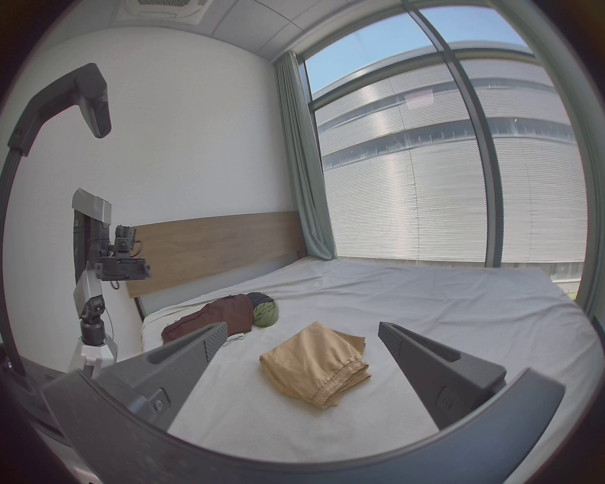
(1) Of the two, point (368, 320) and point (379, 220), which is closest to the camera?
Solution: point (368, 320)
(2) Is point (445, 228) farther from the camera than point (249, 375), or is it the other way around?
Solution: point (445, 228)
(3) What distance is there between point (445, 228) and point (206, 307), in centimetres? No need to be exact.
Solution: 153
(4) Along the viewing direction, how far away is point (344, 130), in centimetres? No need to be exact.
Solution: 129
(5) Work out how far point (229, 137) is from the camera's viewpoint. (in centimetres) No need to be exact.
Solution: 114
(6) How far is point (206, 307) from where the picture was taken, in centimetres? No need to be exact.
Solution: 62
